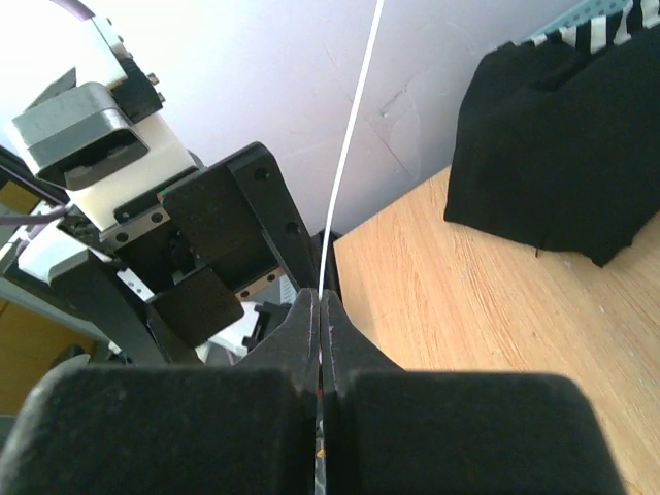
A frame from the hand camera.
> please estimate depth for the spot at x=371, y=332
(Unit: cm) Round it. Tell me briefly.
The spot at x=371, y=332 appears at a camera distance of 61 centimetres.
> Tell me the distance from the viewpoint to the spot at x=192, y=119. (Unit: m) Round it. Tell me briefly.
The spot at x=192, y=119 sits 0.67 metres from the camera.
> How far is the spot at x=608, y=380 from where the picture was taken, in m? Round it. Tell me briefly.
The spot at x=608, y=380 is at a depth of 0.38 metres.
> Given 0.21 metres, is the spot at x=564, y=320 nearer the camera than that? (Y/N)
N
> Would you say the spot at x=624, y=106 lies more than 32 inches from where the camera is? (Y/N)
N
